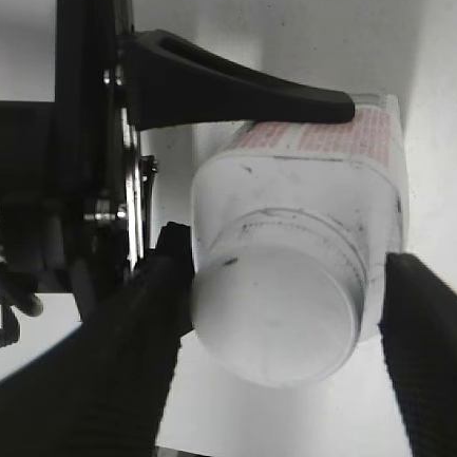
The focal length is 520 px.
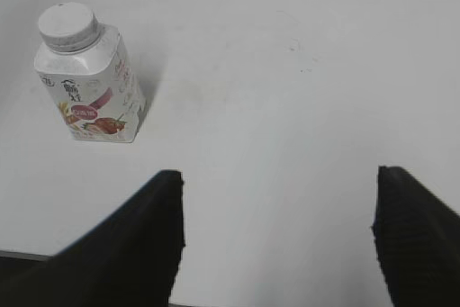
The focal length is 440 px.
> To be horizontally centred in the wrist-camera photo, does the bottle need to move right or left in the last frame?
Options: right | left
right
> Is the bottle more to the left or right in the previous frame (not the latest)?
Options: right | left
right
